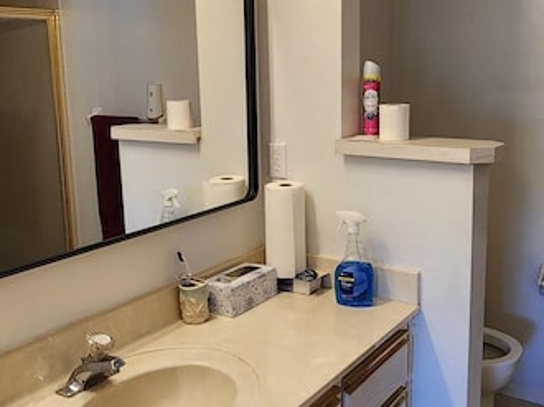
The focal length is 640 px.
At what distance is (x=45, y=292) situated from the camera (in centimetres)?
141

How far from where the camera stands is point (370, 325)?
5.58 feet

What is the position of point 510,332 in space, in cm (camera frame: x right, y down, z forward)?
(103, 56, 284)

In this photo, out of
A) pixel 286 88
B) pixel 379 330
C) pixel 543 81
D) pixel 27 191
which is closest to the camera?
pixel 27 191

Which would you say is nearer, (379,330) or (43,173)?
(43,173)

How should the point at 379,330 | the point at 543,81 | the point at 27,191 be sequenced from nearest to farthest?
the point at 27,191 → the point at 379,330 → the point at 543,81

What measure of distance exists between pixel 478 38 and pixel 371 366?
1645mm

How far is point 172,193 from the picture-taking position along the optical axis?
5.74 feet

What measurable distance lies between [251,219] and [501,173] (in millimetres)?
1249

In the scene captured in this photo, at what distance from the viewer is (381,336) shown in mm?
1645

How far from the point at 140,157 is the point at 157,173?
0.08 meters

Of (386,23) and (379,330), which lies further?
(386,23)

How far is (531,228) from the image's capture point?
2712 mm

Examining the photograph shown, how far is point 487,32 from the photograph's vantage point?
2670 millimetres

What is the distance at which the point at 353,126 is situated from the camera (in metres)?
1.97

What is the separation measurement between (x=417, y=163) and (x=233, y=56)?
2.04ft

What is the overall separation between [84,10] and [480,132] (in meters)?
1.86

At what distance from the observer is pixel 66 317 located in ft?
4.83

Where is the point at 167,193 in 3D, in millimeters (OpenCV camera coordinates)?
(-284, -27, 1734)

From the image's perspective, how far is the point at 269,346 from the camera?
5.15 ft

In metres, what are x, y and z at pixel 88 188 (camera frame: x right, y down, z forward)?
(-0.44, -0.04, 1.51)

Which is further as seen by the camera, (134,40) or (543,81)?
(543,81)

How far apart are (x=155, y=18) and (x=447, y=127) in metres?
1.60
